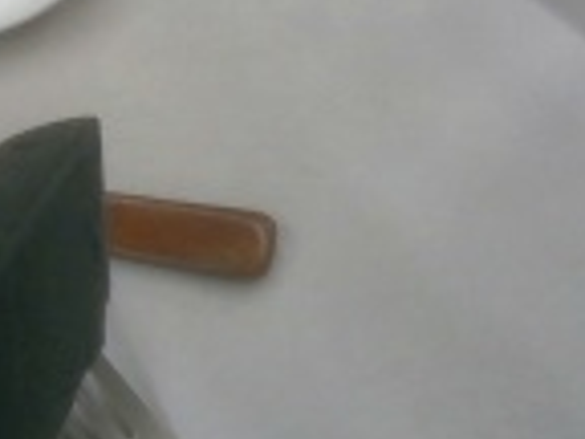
**closest to cam between the point at (18, 380) and the point at (558, 67)?**
The closer one is the point at (18, 380).

**is the point at (440, 75) nearer to camera compared to the point at (205, 392)**
No.

**Need depth of the metal fork at (119, 428) from the camera.**
Roughly 18.8 cm from the viewpoint.

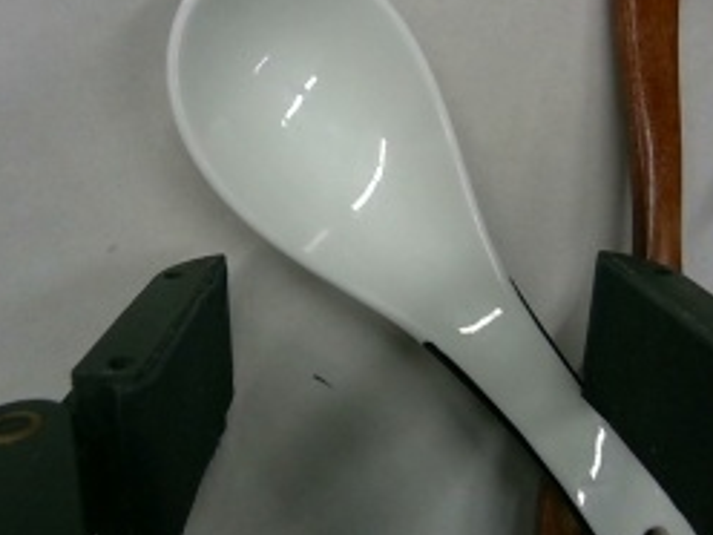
**Need depth of the point at (225, 44) from the camera.**
Roughly 9.6 cm from the viewpoint.

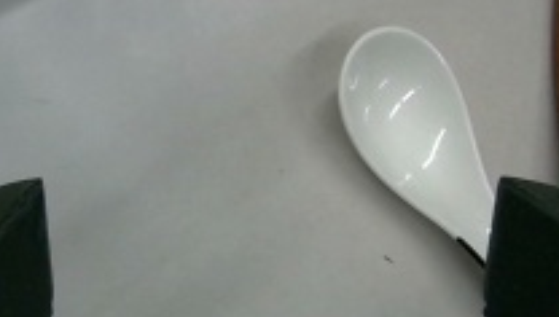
**Need depth of the white ceramic spoon at (417, 135) from the camera.**
Roughly 18.7 cm from the viewpoint.

